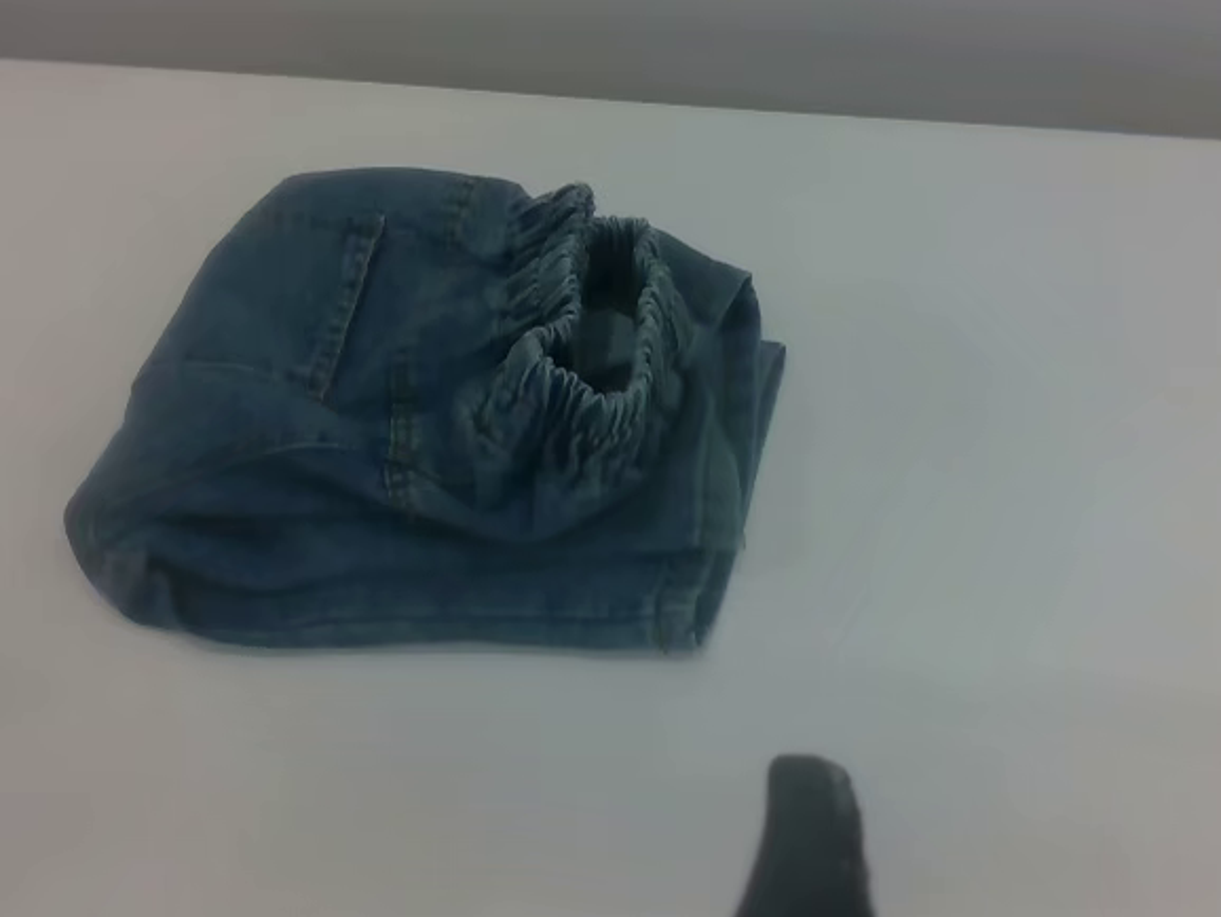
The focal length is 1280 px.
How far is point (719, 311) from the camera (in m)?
0.59
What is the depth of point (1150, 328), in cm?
61.8
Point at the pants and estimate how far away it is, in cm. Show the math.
Pixel: (423, 425)
Endpoints: (127, 405), (769, 415)
Apparent size = √((769 − 127)² + (415 − 405)²) = 642 px
Actual size ≈ 27.5 cm
Depth = focal length × actual size ÷ apparent size = 1280 × 27.5 ÷ 642 = 54.8 cm
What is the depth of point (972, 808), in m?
0.46
